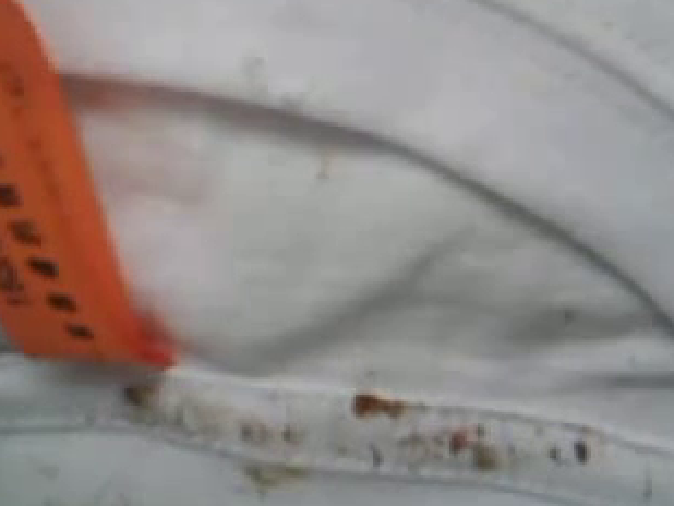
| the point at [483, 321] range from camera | 11.8 centimetres |
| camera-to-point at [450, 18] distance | 10.3 centimetres |
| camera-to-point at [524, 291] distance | 11.6 centimetres |
